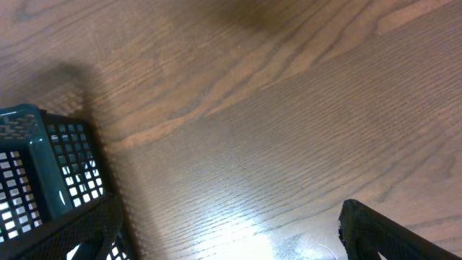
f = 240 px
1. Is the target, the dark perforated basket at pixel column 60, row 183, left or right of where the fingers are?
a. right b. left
b
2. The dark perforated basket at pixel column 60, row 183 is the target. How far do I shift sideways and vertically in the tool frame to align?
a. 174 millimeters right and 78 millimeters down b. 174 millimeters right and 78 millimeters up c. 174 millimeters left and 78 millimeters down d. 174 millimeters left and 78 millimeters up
c
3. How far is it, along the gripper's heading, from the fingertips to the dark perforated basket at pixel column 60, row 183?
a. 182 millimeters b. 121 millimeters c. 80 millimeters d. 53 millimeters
b
